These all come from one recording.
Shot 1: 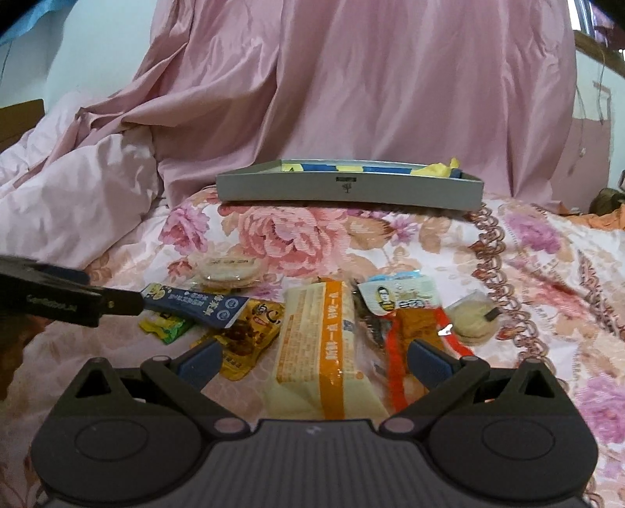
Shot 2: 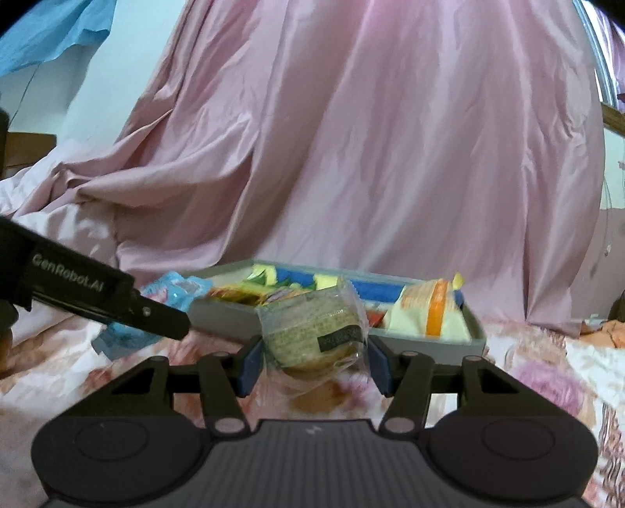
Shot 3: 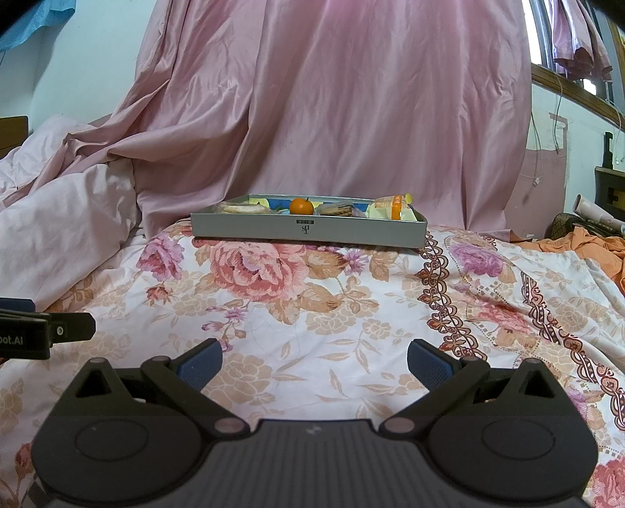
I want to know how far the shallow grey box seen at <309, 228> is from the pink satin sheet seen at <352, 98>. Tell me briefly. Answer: Around 15.4 in.
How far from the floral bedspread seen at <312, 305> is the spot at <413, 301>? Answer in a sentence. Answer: The distance is about 5.3 in.
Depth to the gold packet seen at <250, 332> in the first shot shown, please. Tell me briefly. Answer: Somewhere near 9.9 in.
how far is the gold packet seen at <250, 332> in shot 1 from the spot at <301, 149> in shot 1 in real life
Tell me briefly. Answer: Looks like 18.3 in.
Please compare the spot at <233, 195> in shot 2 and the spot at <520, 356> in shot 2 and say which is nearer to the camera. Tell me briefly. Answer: Going with the spot at <520, 356> in shot 2.
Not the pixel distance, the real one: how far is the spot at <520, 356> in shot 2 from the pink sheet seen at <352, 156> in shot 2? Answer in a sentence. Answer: I get 17.0 in.
